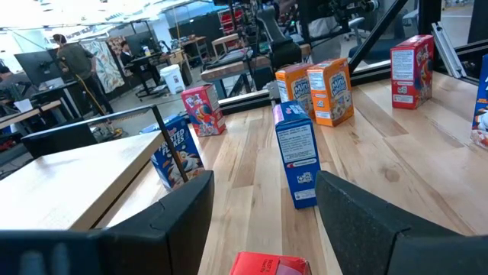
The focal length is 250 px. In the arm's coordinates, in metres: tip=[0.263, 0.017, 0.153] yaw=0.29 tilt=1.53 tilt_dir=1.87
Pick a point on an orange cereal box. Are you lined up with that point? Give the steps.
Orange cereal box: at (329, 79)
Where the gripper would land if it went straight down: (289, 251)
Error right in the image: about 0.140 m
Error up in the image: about 0.385 m
Image right, in the arm's axes = (cos(yaw), sin(yaw)) = (cos(0.29), sin(0.29)) = (0.958, 0.286)
Image up, in the arm's axes = (-sin(yaw), cos(yaw)) = (-0.286, 0.958)
Move = error right * image right + error up * image up = 0.140 * (0.958, 0.286) + 0.385 * (-0.286, 0.958) = (0.024, 0.409) m
New position = tip + move = (0.263, 0.017) + (0.024, 0.409) = (0.287, 0.426) m
Distance to move = sqrt(0.024^2 + 0.409^2) = 0.410 m
Lined up (within 0.02 m)? 0.410 >= 0.02, so no
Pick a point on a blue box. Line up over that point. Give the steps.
Blue box: at (293, 126)
Where the gripper would land if it went straight down: (289, 251)
Error right in the image: about 0.033 m
Error up in the image: about 0.166 m
Image right, in the arm's axes = (cos(yaw), sin(yaw)) = (cos(0.29), sin(0.29)) = (0.958, 0.286)
Image up, in the arm's axes = (-sin(yaw), cos(yaw)) = (-0.286, 0.958)
Move = error right * image right + error up * image up = 0.033 * (0.958, 0.286) + 0.166 * (-0.286, 0.958) = (-0.016, 0.168) m
New position = tip + move = (0.263, 0.017) + (-0.016, 0.168) = (0.247, 0.185) m
Distance to move = sqrt((-0.016)^2 + 0.168^2) = 0.169 m
Lined up already (within 0.02 m)? 0.169 >= 0.02, so no
